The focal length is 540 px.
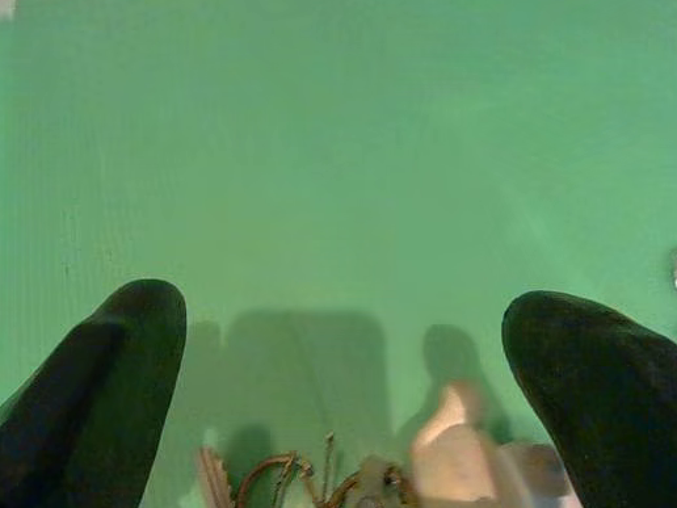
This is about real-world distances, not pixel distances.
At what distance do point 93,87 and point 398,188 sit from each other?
0.511ft

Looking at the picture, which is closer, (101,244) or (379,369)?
(379,369)

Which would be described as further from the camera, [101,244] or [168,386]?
[101,244]

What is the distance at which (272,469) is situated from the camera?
14.5 centimetres

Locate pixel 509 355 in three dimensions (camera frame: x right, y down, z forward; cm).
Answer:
(3.2, 1.9, 10.3)

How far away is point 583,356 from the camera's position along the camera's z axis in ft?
0.264

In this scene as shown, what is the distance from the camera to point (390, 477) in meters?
0.135

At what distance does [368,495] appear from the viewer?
13.5 centimetres

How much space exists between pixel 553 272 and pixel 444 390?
0.056 m

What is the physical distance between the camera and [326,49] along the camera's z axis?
253 millimetres

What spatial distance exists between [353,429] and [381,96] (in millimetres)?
142

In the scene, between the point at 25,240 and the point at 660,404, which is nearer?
the point at 660,404

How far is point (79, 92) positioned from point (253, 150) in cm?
9.9

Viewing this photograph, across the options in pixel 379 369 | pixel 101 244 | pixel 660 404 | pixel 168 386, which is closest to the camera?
pixel 660 404

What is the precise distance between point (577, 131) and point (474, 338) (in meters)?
0.101

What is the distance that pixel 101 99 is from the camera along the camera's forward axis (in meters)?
0.243

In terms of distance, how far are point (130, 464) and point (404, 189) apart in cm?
14.7

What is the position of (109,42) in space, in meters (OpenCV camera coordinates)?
(-0.117, -0.107, 0.269)

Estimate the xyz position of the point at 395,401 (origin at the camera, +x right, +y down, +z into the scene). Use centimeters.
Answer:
(1.6, 4.2, 15.5)

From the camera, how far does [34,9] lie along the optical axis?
0.964 feet

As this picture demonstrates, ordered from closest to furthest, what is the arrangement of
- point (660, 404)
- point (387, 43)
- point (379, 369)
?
point (660, 404) < point (379, 369) < point (387, 43)

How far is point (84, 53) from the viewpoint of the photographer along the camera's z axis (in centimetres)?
26.6

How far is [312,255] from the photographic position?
18.5 centimetres
